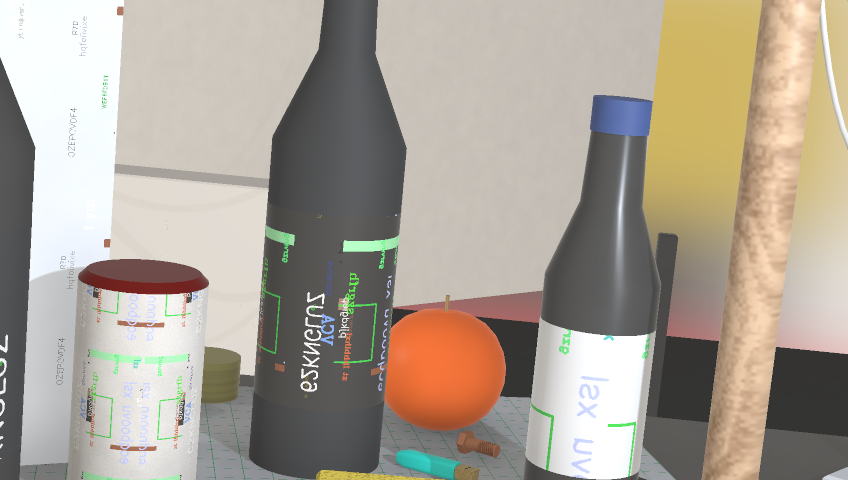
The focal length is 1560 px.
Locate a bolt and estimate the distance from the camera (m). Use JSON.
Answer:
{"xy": [476, 445], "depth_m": 0.937}

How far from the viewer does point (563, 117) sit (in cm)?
586.1

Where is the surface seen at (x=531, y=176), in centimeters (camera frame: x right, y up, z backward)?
(40.1, 23.7, -580.0)

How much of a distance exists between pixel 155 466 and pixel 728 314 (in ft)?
0.965

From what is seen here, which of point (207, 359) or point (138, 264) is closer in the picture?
point (138, 264)

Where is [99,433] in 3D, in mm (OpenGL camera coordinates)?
(-162, -97, -778)

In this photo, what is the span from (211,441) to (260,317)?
3.62 inches

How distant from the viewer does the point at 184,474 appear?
2.618 feet

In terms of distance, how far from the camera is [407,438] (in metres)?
0.963

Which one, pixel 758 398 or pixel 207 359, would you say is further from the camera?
pixel 207 359

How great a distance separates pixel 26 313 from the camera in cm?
74.7

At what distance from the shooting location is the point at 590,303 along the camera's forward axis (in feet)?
2.542

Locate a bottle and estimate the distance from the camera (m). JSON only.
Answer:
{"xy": [598, 314], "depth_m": 0.775}

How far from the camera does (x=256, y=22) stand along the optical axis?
4805mm

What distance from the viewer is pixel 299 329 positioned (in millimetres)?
858

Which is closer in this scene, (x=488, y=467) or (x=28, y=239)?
(x=28, y=239)

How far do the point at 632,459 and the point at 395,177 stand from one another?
202mm

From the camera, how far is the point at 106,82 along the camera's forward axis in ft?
2.716

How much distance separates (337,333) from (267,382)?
0.052 metres
